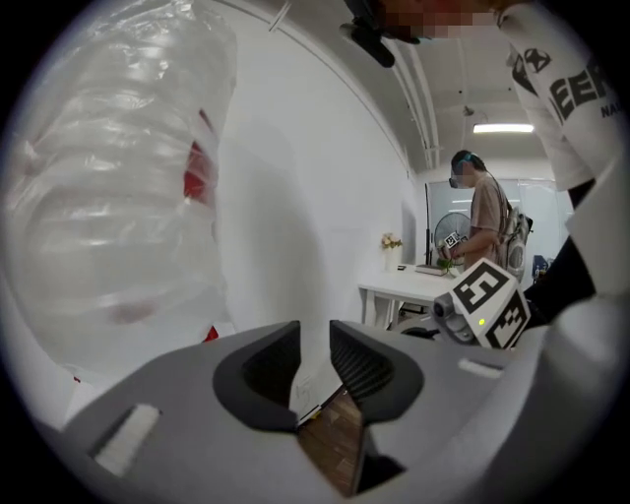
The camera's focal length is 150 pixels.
Along the viewing axis, pixel 431,207 lies beyond pixel 204,181 by 274.9 centimetres.
Of pixel 238,192 and pixel 191,325, the shallower in depth is pixel 191,325.
The photo places pixel 201,169 at a depth of 11.2 centimetres.
The camera depth at pixel 397,201 is 143.3 centimetres.
The camera's distance to pixel 346,133 comes out to 68.7 centimetres.
